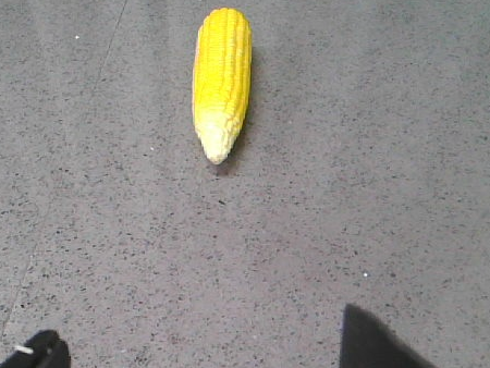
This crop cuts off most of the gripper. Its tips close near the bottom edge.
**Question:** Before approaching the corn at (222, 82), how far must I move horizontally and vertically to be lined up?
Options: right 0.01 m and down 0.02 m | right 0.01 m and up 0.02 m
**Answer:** right 0.01 m and up 0.02 m

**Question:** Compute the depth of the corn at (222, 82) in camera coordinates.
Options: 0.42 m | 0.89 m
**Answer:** 0.42 m

